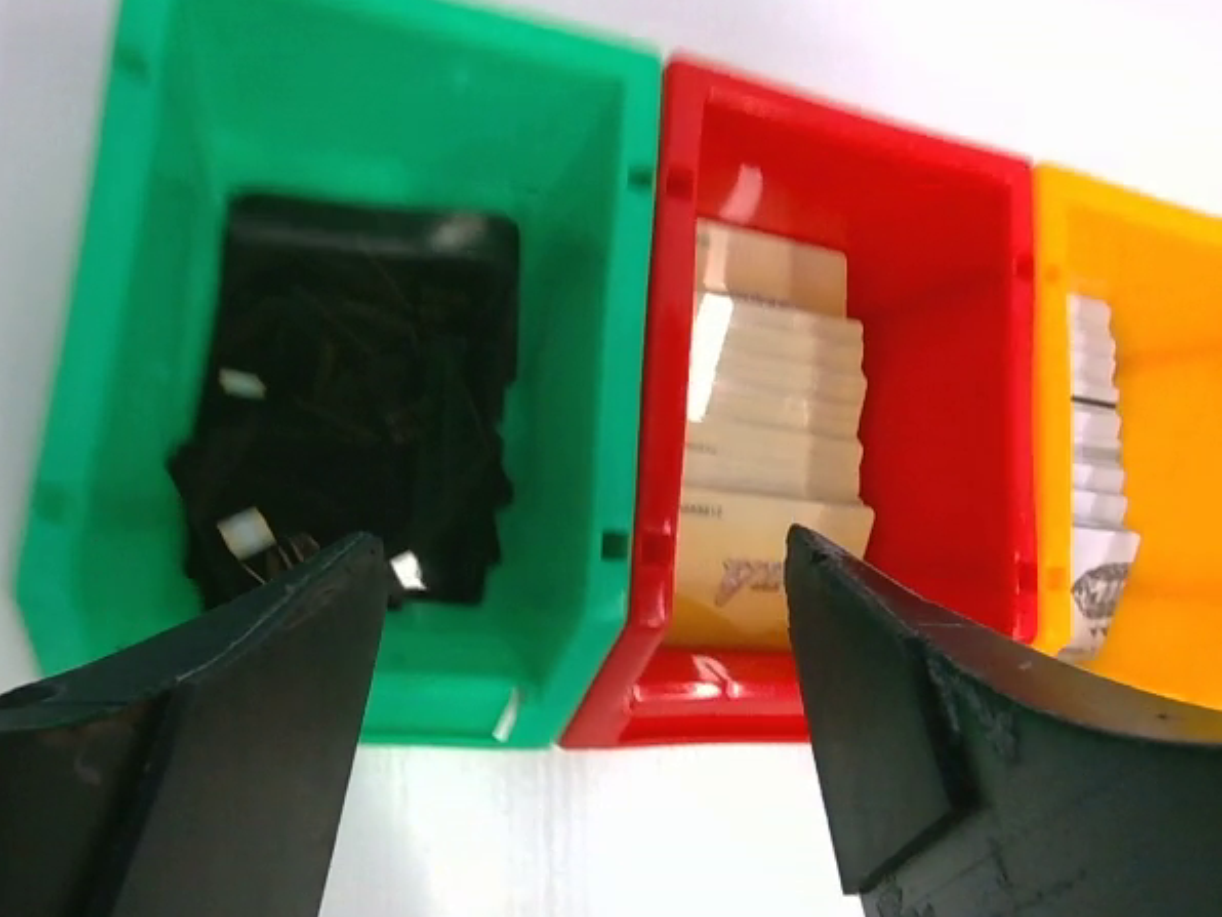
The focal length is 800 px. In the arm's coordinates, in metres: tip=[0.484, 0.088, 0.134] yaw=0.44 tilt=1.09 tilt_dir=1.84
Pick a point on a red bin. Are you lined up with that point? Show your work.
Red bin: at (927, 212)
Going straight down, the gripper lands at: (487, 572)
Gap right in the picture ≈ 0.124 m
Gap up in the picture ≈ 0.108 m
Picture right, in the arm's axes = (cos(yaw), sin(yaw)) = (cos(0.44), sin(0.44)) = (0.905, 0.426)
Picture up, in the arm's axes = (-sin(yaw), cos(yaw)) = (-0.426, 0.905)
Move = gap right × picture right + gap up × picture up = 0.124 × (0.905, 0.426) + 0.108 × (-0.426, 0.905) = (0.066, 0.151) m
New position = tip + move = (0.484, 0.088) + (0.066, 0.151) = (0.550, 0.239) m
Length of the move = √(0.066² + 0.151²) = 0.165 m
Lined up (within 0.02 m)? 0.165 ≥ 0.02, so no
